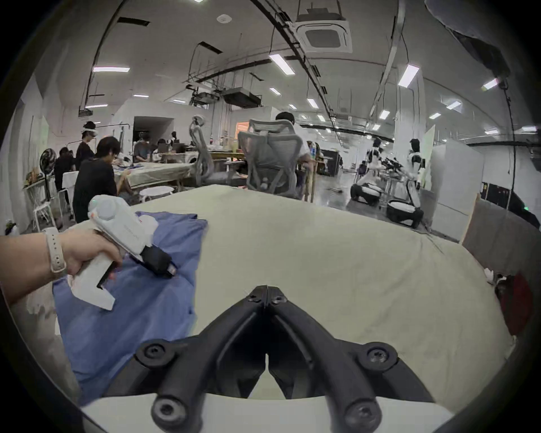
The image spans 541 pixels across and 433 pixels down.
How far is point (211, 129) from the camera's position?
22.059 ft

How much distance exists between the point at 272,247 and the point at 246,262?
11.1 centimetres

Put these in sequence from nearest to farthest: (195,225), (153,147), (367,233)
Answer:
(195,225), (367,233), (153,147)

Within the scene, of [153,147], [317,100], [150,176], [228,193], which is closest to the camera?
[228,193]

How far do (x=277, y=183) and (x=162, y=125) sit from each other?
7.26 metres

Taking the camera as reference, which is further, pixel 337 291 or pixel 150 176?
pixel 150 176

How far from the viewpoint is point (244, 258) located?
41.2 cm

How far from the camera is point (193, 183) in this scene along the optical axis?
1923 millimetres

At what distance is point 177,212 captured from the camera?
26.39 inches

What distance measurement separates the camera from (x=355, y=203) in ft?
10.39

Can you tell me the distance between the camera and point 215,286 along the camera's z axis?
307mm

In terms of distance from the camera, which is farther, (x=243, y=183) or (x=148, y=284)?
(x=243, y=183)

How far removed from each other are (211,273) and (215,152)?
2238 millimetres

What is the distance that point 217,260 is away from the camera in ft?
1.28

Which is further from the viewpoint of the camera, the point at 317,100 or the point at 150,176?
the point at 317,100

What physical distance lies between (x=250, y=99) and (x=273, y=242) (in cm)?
723.6

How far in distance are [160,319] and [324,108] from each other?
851.4 cm

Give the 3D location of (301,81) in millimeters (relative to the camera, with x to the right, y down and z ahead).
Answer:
(1344, -5943, 5342)

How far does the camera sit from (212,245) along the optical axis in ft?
1.48

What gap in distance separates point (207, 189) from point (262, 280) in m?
0.96

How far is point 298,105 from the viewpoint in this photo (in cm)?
646.4

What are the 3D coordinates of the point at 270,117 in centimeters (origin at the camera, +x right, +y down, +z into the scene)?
(1.7, -435.7, 616.5)

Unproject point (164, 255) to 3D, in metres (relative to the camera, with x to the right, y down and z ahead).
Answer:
(-0.216, 0.079, 0.274)
